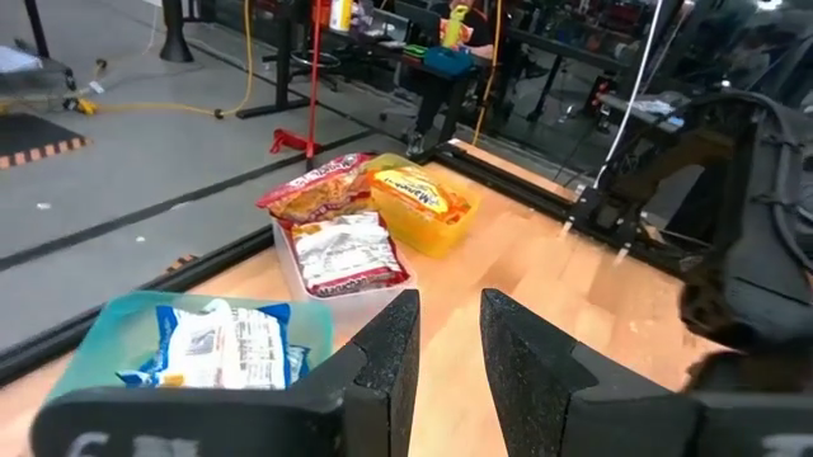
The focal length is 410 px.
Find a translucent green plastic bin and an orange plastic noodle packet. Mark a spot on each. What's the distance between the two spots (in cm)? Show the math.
Translucent green plastic bin: at (120, 344), depth ≈ 35.1 cm
Orange plastic noodle packet: at (325, 194), depth ≈ 46.9 cm
Gap in the image plane ≈ 20.8 cm
Depth gap = 46.9 - 35.1 = 11.8 cm
Total distance = sqrt(gap in the image plane^2 + depth gap^2) = sqrt(20.8^2 + 11.8^2) = 23.9 cm
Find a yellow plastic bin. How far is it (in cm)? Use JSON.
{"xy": [430, 235], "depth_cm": 58.4}
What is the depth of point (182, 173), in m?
2.032
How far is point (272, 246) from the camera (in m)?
0.539
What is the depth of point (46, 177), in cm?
176.2
